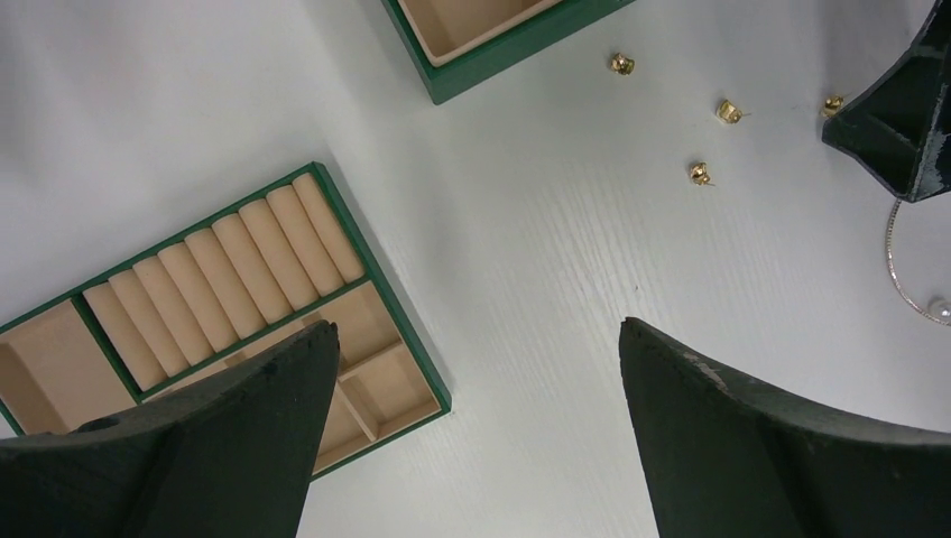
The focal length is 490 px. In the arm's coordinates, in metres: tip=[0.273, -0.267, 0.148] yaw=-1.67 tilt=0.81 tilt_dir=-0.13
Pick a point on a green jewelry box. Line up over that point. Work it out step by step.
Green jewelry box: pixel (268, 269)
Where the gripper would land: (470, 284)
Gap right in the picture: about -0.110 m
Gap up in the picture: about 0.011 m
Picture right, in the arm's axes = (cos(yaw), sin(yaw)) = (cos(-1.67), sin(-1.67)) = (-0.099, -0.995)
Picture up, in the arm's axes = (-sin(yaw), cos(yaw)) = (0.995, -0.099)
Move = gap right * picture right + gap up * picture up = -0.110 * (-0.099, -0.995) + 0.011 * (0.995, -0.099) = (0.022, 0.108) m
New position = tip + move = (0.273, -0.267) + (0.022, 0.108) = (0.295, -0.159) m
Distance to move = sqrt(0.022^2 + 0.108^2) = 0.110 m
Lined up before moving (within 0.02 m)? 0.110 >= 0.02, so no
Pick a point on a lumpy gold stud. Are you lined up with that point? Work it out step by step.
Lumpy gold stud: pixel (833, 103)
Where the gripper would land: (470, 284)
Gap right in the picture: about 0.213 m
Gap up in the picture: about 0.105 m
Picture right, in the arm's axes = (cos(yaw), sin(yaw)) = (cos(-1.67), sin(-1.67)) = (-0.099, -0.995)
Picture up, in the arm's axes = (-sin(yaw), cos(yaw)) = (0.995, -0.099)
Move = gap right * picture right + gap up * picture up = 0.213 * (-0.099, -0.995) + 0.105 * (0.995, -0.099) = (0.083, -0.222) m
New position = tip + move = (0.273, -0.267) + (0.083, -0.222) = (0.356, -0.489) m
Distance to move = sqrt(0.083^2 + (-0.222)^2) = 0.237 m
Lined up (within 0.02 m)? 0.237 >= 0.02, so no
